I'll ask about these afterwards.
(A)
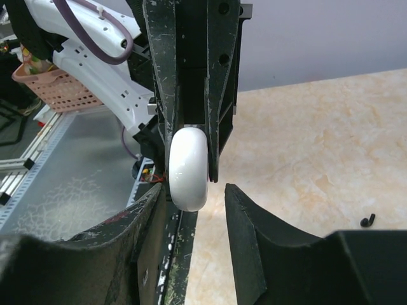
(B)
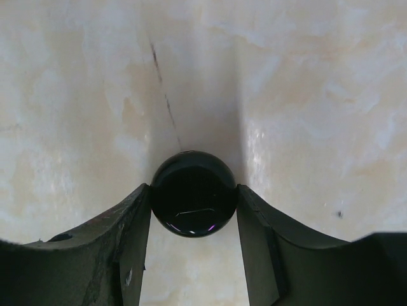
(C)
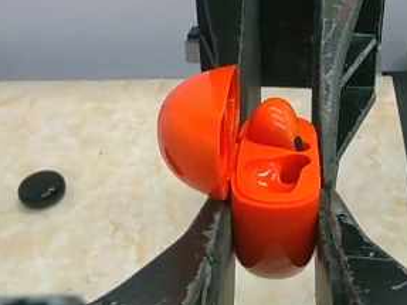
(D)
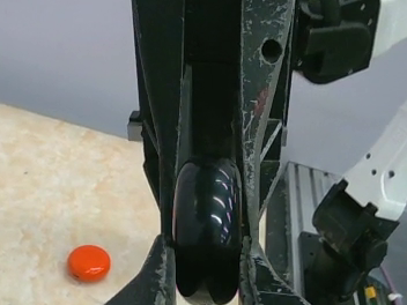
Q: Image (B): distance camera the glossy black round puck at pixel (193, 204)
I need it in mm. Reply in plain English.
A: About 131 millimetres.
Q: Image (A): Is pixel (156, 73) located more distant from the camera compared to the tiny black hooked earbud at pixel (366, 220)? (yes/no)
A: No
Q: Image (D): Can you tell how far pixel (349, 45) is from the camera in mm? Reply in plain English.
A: It's roughly 300 millimetres from the lens.
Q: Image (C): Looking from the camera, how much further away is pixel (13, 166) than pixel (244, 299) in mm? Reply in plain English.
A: Estimated 201 millimetres.
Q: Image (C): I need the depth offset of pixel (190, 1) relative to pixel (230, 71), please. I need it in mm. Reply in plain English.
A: It's 658 millimetres deeper.
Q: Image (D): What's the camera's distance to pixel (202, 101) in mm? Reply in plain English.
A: That's 204 millimetres.
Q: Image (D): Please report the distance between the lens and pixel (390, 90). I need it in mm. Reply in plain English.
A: Maybe 767 millimetres.
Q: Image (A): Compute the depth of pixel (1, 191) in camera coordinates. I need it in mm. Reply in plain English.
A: The depth is 708 millimetres.
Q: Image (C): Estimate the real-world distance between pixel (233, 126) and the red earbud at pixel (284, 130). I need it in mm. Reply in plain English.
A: Best guess: 13 millimetres.
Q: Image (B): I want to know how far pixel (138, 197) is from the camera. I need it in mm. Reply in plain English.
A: About 117 millimetres.
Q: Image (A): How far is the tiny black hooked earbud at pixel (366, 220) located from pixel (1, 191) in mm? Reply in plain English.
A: I'd say 900 millimetres.
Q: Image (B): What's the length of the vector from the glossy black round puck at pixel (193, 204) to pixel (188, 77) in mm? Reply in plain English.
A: Around 70 millimetres.
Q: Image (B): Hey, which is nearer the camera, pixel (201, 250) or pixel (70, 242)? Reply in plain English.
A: Pretty sure it's pixel (70, 242).
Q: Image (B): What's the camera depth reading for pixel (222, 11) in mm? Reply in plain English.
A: Estimated at 133 millimetres.
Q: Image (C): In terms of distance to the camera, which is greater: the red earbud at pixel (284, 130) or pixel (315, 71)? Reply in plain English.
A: Probably pixel (315, 71).
